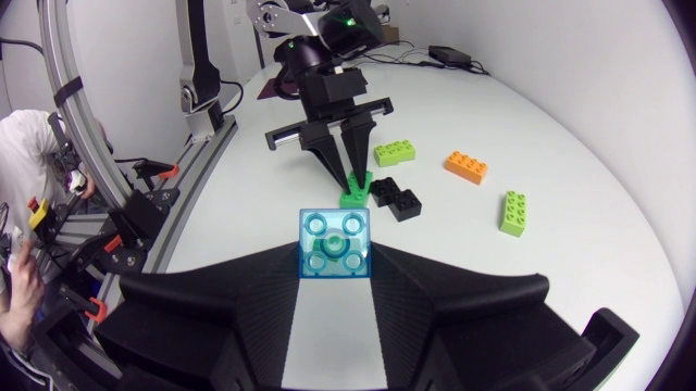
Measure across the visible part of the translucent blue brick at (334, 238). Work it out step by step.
Actual size ≈ 3.1 cm
Opposite edges: (334, 209), (334, 278)
Size in pixels = 278 - 209 = 69 px
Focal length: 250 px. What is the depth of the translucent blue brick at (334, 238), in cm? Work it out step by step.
Depth = focal length * actual size / size in pixels = 250 * 3.1 / 69 = 11.2 cm
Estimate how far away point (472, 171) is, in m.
0.33
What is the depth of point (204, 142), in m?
0.44
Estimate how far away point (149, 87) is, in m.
1.11
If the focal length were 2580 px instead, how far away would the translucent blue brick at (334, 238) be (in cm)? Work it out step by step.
Depth = focal length * actual size / size in pixels = 2580 * 3.1 / 69 = 115.9 cm
